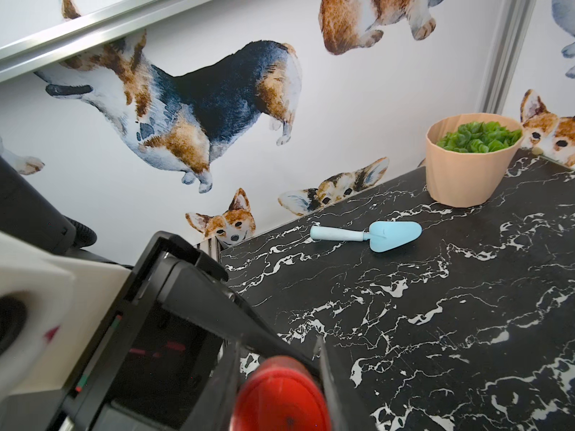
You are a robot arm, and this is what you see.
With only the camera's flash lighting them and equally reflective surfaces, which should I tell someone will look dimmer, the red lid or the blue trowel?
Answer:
The blue trowel
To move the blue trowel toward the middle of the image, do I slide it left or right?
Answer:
Left
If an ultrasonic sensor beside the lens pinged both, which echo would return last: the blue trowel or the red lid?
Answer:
The blue trowel
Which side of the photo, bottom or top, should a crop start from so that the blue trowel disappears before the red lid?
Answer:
Top
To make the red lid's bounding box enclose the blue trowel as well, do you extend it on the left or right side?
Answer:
Right
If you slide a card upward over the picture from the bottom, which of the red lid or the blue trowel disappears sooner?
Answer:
The red lid
